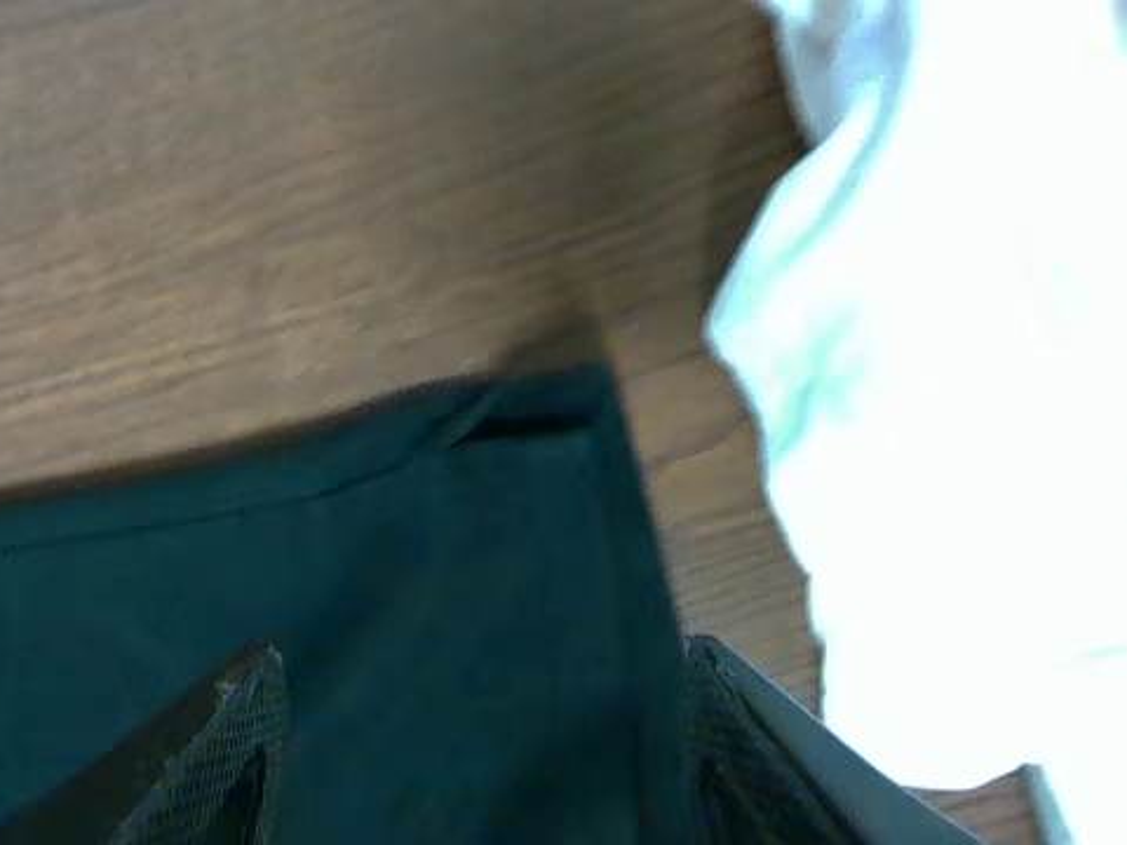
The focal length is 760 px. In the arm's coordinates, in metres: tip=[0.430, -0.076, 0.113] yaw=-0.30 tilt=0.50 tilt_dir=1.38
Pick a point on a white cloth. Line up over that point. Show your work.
White cloth: at (975, 315)
Where the gripper would land: (510, 570)
Error right in the image: about 0.110 m
Error up in the image: about 0.064 m
Image right, in the arm's axes = (cos(yaw), sin(yaw)) = (cos(-0.30), sin(-0.30)) = (0.955, -0.296)
Image up, in the arm's axes = (-sin(yaw), cos(yaw)) = (0.296, 0.955)
Move = error right * image right + error up * image up = 0.110 * (0.955, -0.296) + 0.064 * (0.296, 0.955) = (0.124, 0.029) m
Target = tip + move = (0.430, -0.076) + (0.124, 0.029) = (0.554, -0.047) m
Distance to move = sqrt(0.124^2 + 0.029^2) = 0.127 m
Lined up to begin with (within 0.02 m)? 0.127 >= 0.02, so no
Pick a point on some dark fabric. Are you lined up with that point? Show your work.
Dark fabric: at (423, 543)
Where the gripper would land: (510, 570)
Error right in the image: about -0.024 m
Error up in the image: about 0.007 m
Image right, in the arm's axes = (cos(yaw), sin(yaw)) = (cos(-0.30), sin(-0.30)) = (0.955, -0.296)
Image up, in the arm's axes = (-sin(yaw), cos(yaw)) = (0.296, 0.955)
Move = error right * image right + error up * image up = -0.024 * (0.955, -0.296) + 0.007 * (0.296, 0.955) = (-0.021, 0.014) m
Target = tip + move = (0.430, -0.076) + (-0.021, 0.014) = (0.409, -0.062) m
Distance to move = sqrt((-0.021)^2 + 0.014^2) = 0.025 m
Lined up (within 0.02 m)? 0.025 >= 0.02, so no
